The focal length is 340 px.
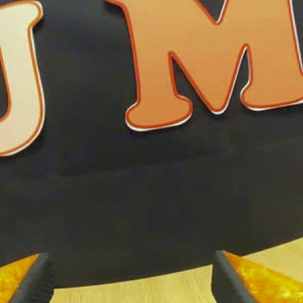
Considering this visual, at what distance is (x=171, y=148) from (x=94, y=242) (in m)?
0.286

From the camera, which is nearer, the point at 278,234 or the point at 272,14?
the point at 272,14

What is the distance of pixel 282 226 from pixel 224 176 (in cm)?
21.8

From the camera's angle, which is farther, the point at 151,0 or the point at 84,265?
the point at 84,265

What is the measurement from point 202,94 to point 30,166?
1.238 feet

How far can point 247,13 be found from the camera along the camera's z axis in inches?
22.54

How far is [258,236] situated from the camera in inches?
28.03

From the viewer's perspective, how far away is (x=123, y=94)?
0.610 meters

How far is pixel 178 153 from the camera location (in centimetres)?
64.4

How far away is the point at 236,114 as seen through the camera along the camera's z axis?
2.060 feet

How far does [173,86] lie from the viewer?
1.988ft

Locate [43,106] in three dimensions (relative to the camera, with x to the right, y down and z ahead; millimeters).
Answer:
(-211, -98, 611)

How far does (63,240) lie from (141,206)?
0.638 ft

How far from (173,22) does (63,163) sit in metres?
0.379

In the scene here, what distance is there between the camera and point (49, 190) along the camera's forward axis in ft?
2.147

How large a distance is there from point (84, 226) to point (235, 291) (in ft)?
1.976

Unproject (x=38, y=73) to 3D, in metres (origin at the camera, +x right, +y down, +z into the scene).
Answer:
(-0.218, -0.168, 0.597)

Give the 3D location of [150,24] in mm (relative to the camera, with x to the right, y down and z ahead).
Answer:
(1, -269, 576)

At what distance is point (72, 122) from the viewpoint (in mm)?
622

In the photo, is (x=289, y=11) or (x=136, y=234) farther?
(x=136, y=234)

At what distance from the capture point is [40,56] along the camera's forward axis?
0.589 metres
